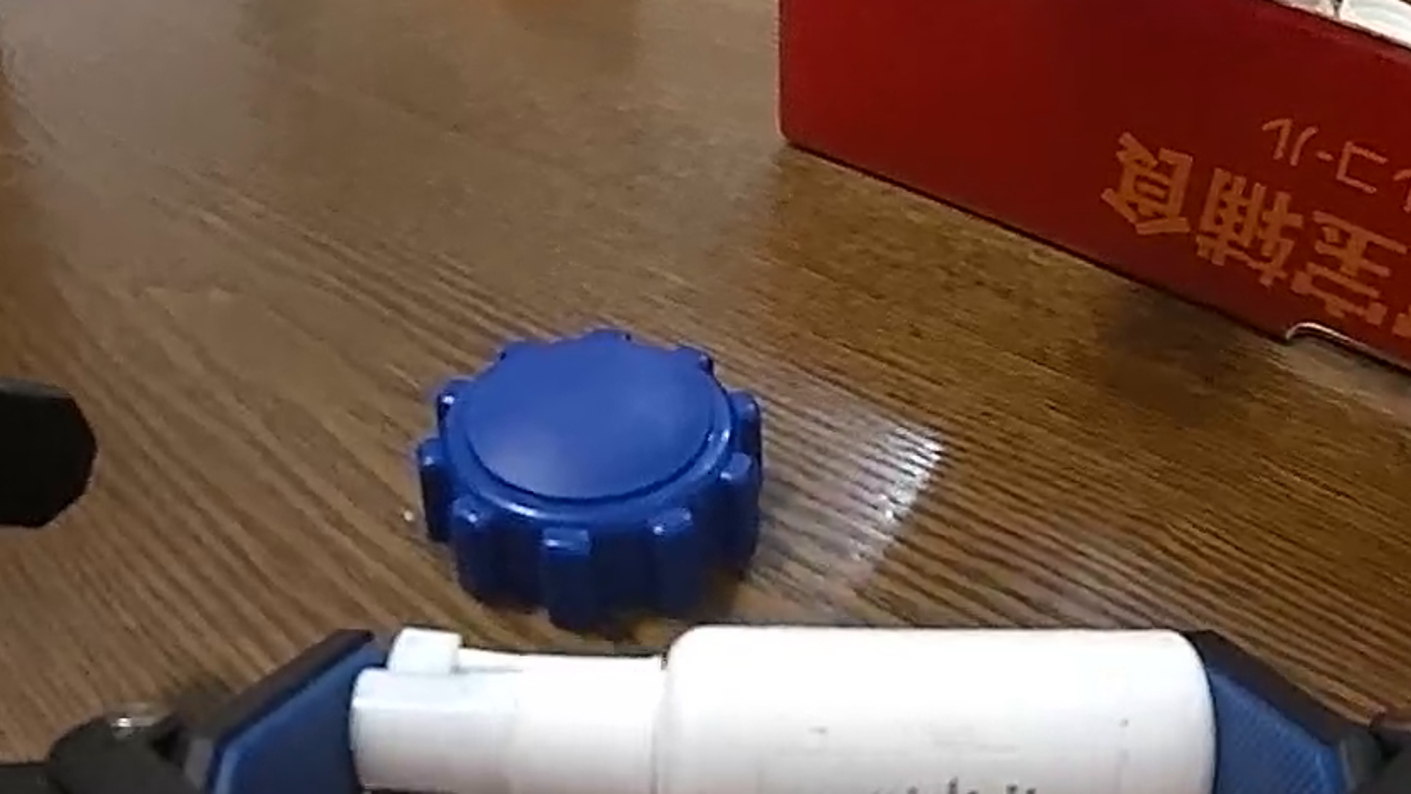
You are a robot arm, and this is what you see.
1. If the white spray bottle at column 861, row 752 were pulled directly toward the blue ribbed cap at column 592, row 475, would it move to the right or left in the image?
Left.
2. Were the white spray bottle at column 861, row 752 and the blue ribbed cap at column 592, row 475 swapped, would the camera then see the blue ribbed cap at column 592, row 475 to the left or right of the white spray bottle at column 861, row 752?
Right.
